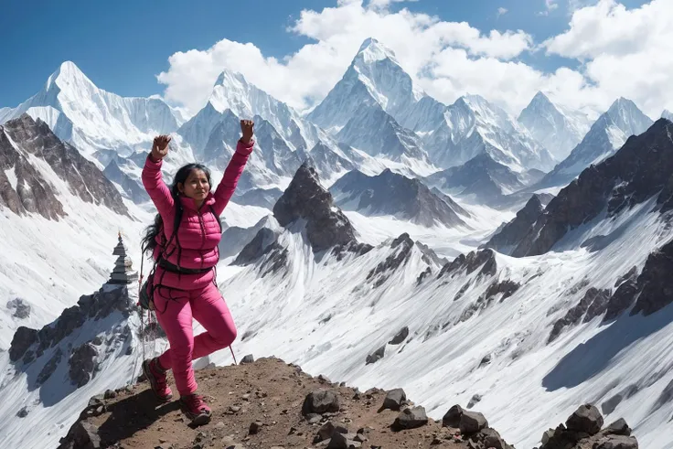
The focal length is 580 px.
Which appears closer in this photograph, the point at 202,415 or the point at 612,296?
the point at 202,415

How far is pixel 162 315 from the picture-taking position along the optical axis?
10.0m

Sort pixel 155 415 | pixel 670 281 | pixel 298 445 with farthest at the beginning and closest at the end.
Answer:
1. pixel 670 281
2. pixel 155 415
3. pixel 298 445

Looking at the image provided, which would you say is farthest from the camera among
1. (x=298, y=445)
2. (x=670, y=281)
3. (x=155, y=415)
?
(x=670, y=281)

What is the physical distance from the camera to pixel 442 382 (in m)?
64.0

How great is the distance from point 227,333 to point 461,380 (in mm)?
57223

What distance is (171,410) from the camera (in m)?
10.4

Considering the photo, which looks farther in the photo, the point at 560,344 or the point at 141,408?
the point at 560,344

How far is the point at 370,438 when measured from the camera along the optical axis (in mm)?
8492

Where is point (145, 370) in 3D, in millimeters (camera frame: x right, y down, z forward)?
(-3489, 2677, 10562)

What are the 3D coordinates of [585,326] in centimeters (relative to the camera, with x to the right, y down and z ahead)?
(2745, 1128, 6359)

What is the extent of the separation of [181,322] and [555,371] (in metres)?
54.3

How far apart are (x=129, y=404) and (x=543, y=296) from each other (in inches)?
2865

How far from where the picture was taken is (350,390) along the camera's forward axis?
38.2 ft

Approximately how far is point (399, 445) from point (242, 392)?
4.22 metres

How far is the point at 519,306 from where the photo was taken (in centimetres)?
7562

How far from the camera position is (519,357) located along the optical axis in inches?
2537

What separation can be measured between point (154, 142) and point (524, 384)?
56.1m

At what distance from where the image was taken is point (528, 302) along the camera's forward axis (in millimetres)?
76000

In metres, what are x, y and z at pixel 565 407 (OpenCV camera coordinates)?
(19.51, 15.58, 49.16)

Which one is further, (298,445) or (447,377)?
(447,377)

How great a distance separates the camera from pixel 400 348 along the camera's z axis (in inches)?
3147

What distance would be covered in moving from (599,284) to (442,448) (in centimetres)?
7143
